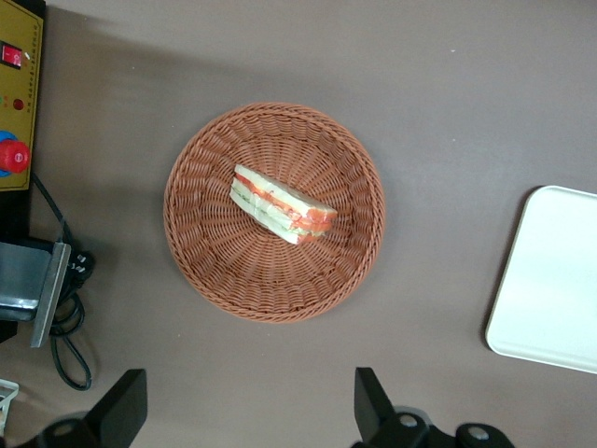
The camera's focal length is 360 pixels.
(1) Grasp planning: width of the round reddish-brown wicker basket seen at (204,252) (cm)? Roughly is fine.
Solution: 30cm.
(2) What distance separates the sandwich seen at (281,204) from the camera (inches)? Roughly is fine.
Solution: 18in.
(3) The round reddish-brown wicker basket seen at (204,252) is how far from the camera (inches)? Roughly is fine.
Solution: 21in.
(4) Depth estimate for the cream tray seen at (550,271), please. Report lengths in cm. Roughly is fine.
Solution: 54cm.
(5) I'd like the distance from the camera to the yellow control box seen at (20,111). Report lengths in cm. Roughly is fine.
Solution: 47cm.
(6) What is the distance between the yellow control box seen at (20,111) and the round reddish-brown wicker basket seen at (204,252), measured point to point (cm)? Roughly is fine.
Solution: 30cm.
